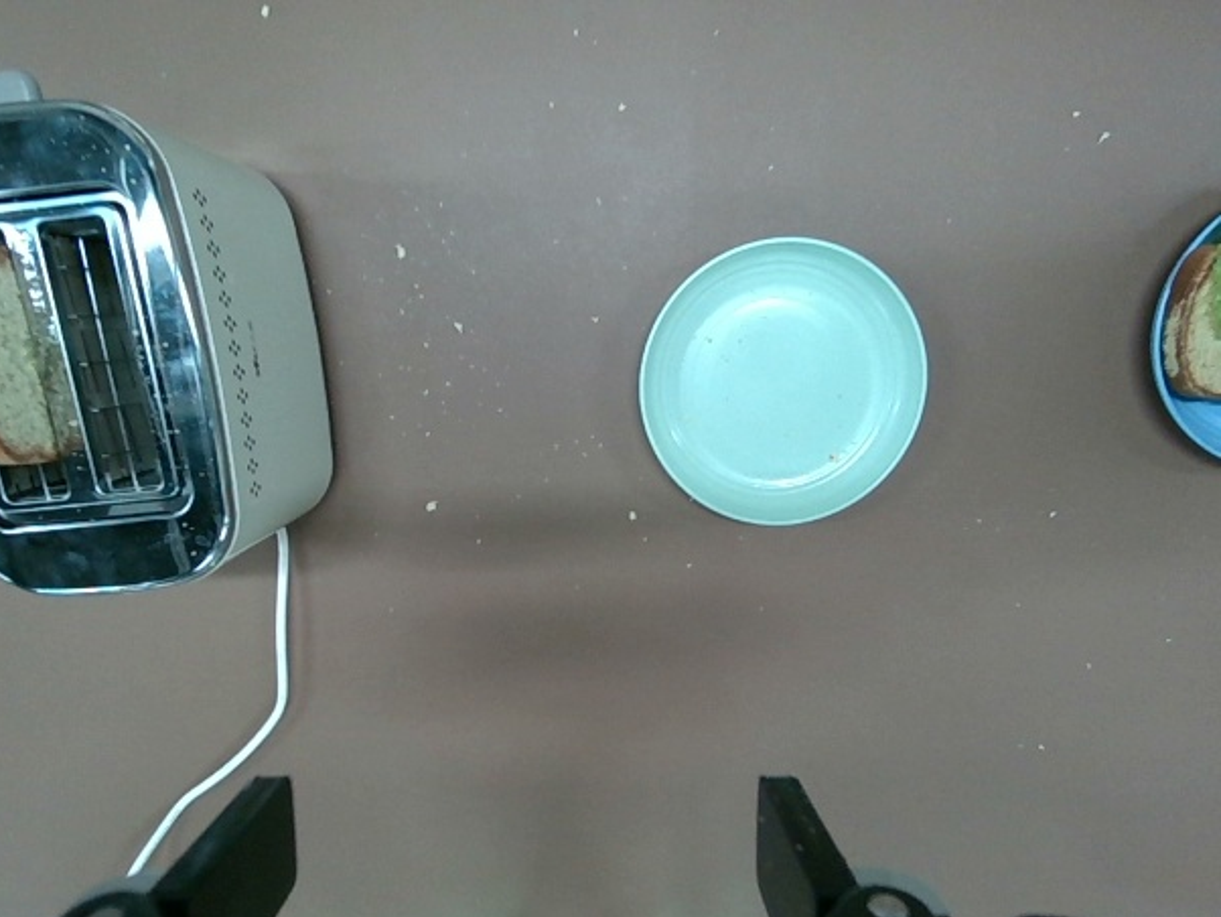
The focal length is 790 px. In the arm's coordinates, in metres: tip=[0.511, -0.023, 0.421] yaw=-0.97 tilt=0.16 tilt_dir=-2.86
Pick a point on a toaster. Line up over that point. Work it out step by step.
Toaster: at (155, 252)
Going straight down, the gripper lands at: (594, 439)
Error right in the picture ≈ -0.208 m
Error up in the picture ≈ 0.127 m
Picture right, in the arm's axes = (cos(yaw), sin(yaw)) = (cos(-0.97), sin(-0.97)) = (0.565, -0.825)
Picture up, in the arm's axes = (-sin(yaw), cos(yaw)) = (0.825, 0.565)
Move = error right × picture right + error up × picture up = -0.208 × (0.565, -0.825) + 0.127 × (0.825, 0.565) = (-0.013, 0.243) m
New position = tip + move = (0.511, -0.023) + (-0.013, 0.243) = (0.498, 0.220) m
Length of the move = √((-0.013)² + 0.243²) = 0.243 m
Lined up to begin with (within 0.02 m)? 0.243 ≥ 0.02, so no
